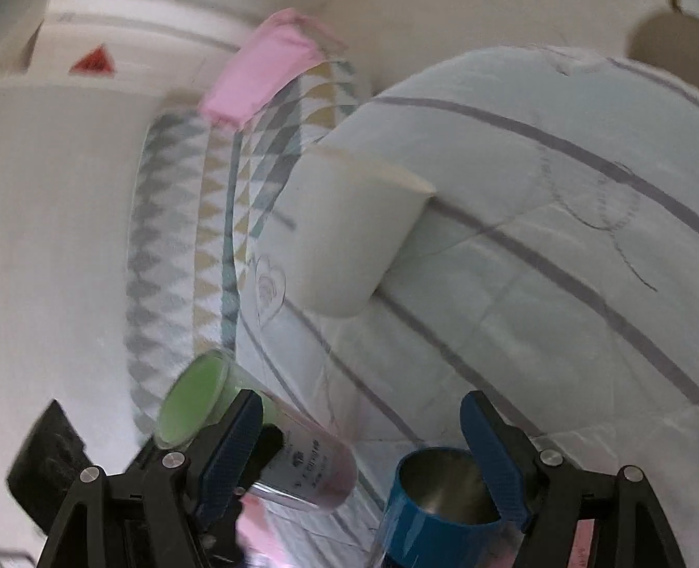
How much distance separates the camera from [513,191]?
0.142 metres

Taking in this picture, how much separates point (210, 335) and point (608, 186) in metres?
1.200

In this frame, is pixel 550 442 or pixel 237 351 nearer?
pixel 550 442

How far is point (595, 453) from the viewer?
100 mm

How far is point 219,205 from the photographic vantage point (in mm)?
1182

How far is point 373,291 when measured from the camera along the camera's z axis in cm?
19.2

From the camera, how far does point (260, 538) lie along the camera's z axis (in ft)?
2.086

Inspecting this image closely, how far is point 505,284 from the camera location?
0.145 metres

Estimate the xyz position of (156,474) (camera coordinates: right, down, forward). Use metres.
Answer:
(-0.051, 0.048, 0.061)

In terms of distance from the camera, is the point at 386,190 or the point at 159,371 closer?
the point at 386,190

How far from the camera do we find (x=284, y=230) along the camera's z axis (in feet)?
0.944

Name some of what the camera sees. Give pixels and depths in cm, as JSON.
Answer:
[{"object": "blue-rimmed metal cup", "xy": [433, 523], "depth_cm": 10.0}]

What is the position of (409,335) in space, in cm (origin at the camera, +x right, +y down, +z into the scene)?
(3.6, 3.0, 18.5)

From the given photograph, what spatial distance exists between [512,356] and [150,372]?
1.213 m

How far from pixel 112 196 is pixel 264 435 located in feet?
4.808

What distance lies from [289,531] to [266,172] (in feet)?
3.368

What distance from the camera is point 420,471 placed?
0.447 feet

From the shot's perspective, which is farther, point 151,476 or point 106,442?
point 106,442
